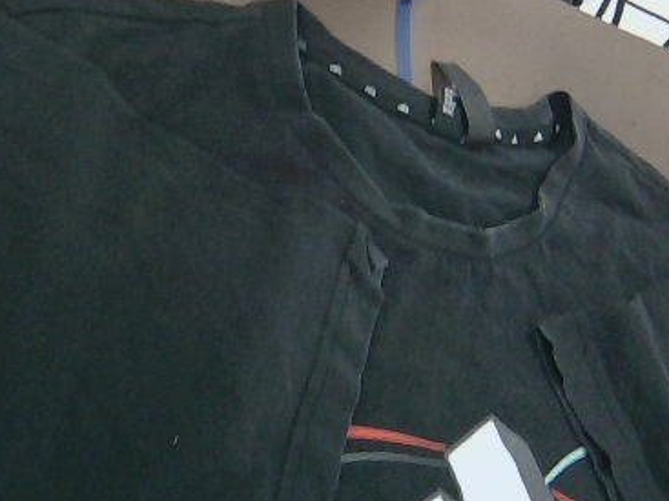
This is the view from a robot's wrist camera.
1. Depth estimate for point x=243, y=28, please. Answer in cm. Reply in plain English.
Roughly 37.9 centimetres from the viewpoint.
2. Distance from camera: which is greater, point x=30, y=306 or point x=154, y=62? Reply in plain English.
The farther one is point x=154, y=62.
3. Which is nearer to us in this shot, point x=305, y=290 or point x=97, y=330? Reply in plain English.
Point x=97, y=330 is closest.
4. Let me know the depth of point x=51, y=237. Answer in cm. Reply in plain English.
About 29.2 centimetres.
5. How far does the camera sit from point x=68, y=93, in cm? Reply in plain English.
About 31.9 centimetres.
